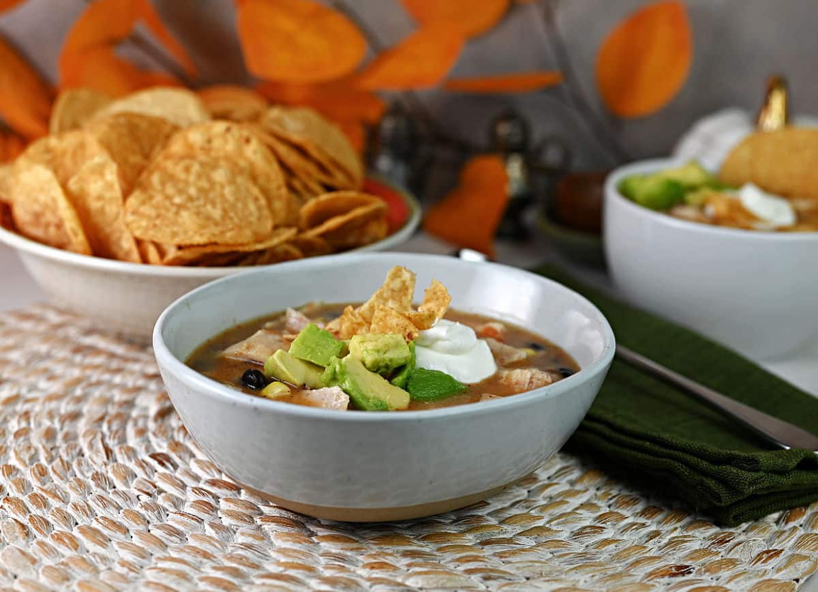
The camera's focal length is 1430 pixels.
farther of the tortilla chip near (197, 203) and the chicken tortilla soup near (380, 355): tortilla chip
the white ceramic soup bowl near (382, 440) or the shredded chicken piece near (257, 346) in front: white ceramic soup bowl
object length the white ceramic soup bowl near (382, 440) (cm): 15
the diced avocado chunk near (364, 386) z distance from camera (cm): 51
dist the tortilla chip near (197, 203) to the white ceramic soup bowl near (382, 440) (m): 0.20
